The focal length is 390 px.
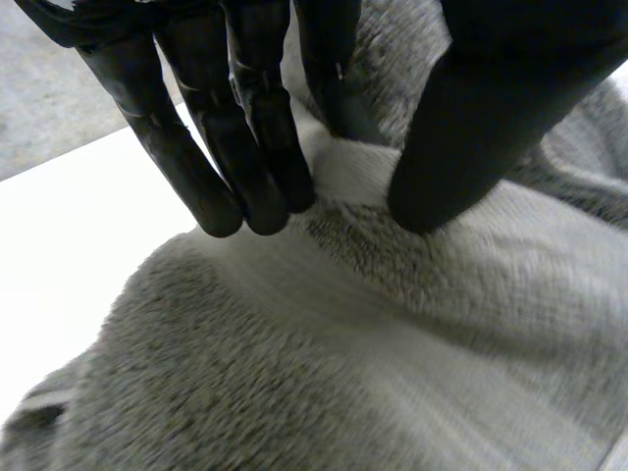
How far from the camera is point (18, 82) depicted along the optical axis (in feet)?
1.83

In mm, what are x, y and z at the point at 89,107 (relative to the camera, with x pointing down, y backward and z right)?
(-220, -639, -377)

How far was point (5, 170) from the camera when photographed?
562 mm

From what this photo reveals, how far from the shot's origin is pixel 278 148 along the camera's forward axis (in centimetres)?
13.4

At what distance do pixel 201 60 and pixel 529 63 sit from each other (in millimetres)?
81

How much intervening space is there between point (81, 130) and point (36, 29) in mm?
148

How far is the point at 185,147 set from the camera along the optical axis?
113mm

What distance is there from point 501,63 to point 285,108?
81 mm

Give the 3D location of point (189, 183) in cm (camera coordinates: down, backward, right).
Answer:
(-1.6, -11.5, -3.7)

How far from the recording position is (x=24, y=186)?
55.8cm

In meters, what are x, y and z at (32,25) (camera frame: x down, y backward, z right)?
(-0.314, -0.562, -0.414)

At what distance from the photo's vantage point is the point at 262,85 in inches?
4.90

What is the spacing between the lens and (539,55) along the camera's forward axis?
0.06 meters

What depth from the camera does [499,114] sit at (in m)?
0.07

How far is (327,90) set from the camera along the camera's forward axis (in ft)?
0.46
